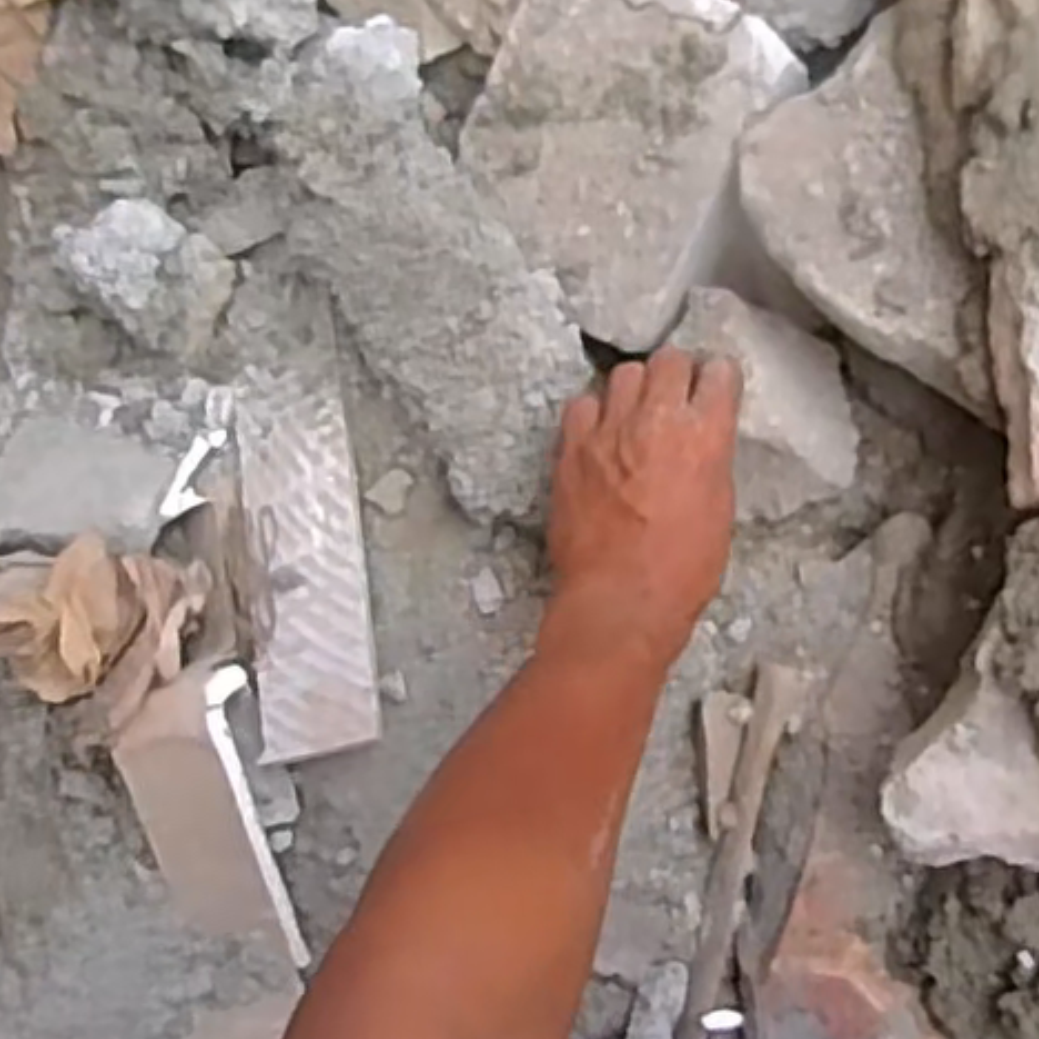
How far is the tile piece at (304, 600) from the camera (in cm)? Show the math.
Edges: (293, 392), (321, 759)
Physical size: about 17.7 cm
Apparent size = sqrt((321 - 293)^2 + (759 - 392)^2) = 368 px
Focal length: about 1290 px
Depth = focal length * physical size / apparent size = 1290 * 17.7 / 368 = 62.0 cm
